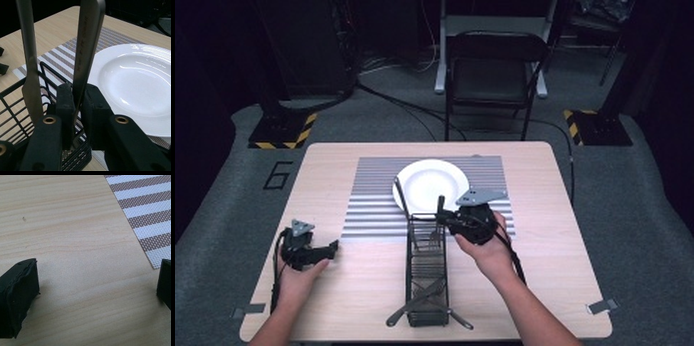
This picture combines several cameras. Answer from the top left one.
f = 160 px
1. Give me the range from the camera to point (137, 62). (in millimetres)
341 mm
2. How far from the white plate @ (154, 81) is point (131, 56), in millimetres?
68 mm
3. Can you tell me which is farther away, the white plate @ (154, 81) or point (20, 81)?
The white plate @ (154, 81)
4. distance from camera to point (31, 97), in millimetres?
160 mm
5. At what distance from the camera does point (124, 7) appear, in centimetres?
167.3 cm
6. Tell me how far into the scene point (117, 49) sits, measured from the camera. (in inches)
13.6 in
